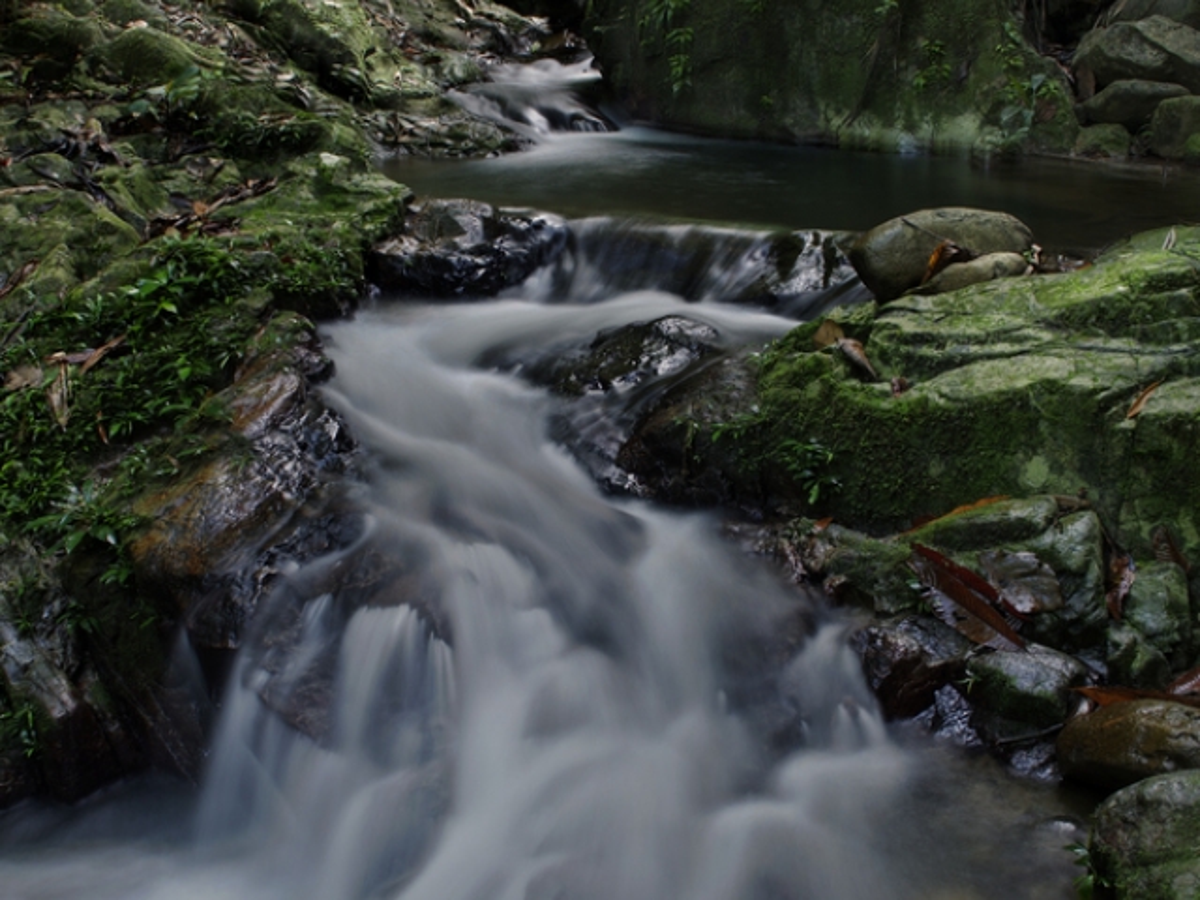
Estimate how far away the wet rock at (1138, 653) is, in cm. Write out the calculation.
Endpoints: (1128, 624), (1128, 687)
True size ~ 26.2 cm
Apparent size = 687 - 624 = 63 px
Focal length ~ 840 px
Depth = focal length * true size / apparent size = 840 * 26.2 / 63 = 349.3 cm
